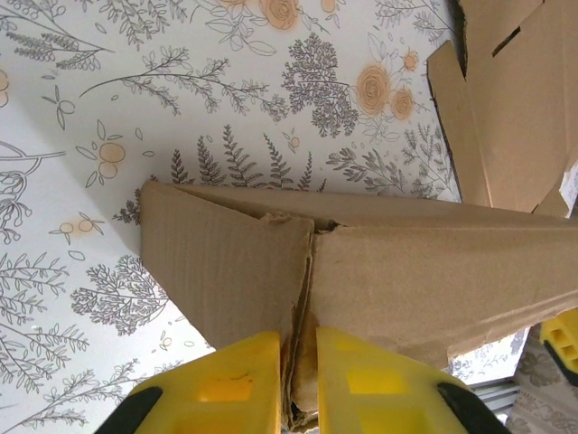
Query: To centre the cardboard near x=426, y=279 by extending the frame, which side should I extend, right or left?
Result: Right
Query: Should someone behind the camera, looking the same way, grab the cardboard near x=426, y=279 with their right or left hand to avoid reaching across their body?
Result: Right
